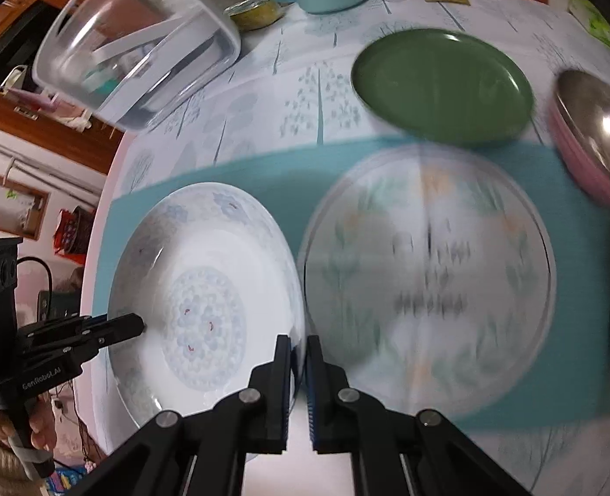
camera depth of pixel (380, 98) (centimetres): 21.0
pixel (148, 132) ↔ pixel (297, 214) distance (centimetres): 38.0
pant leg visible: nope
